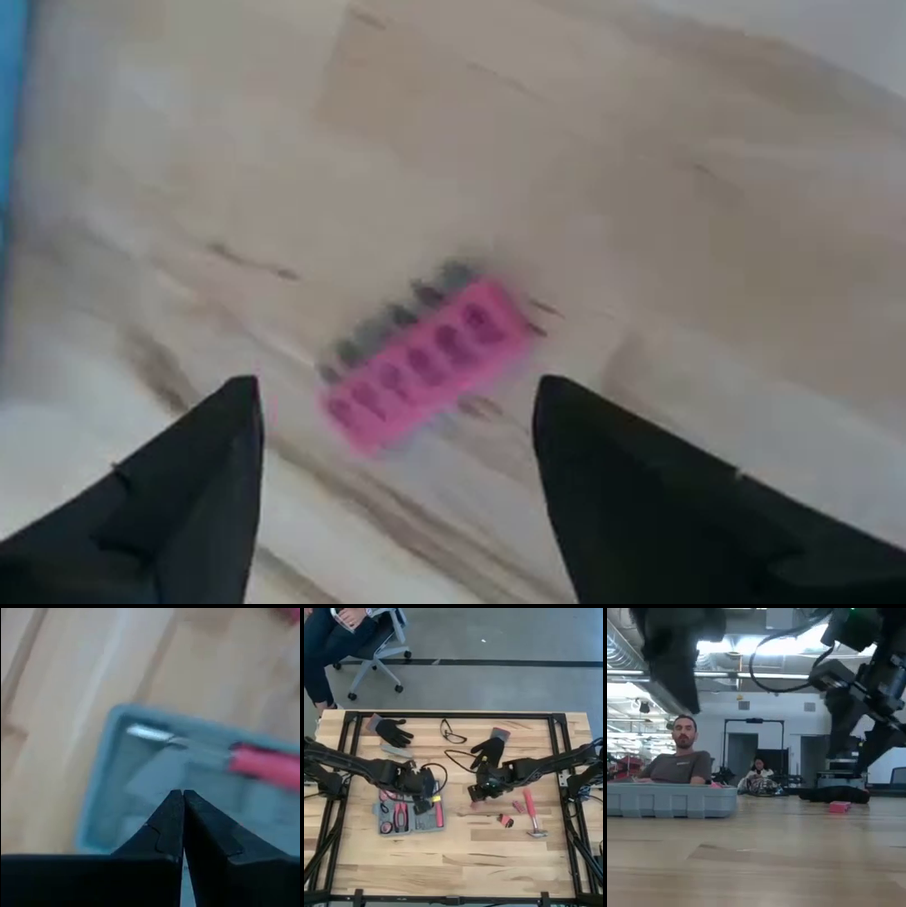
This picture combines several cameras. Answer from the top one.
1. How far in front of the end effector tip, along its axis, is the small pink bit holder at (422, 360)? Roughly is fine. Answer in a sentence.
The forward offset of the small pink bit holder at (422, 360) from the gripper's fingertips along the approach axis is 0.05 m.
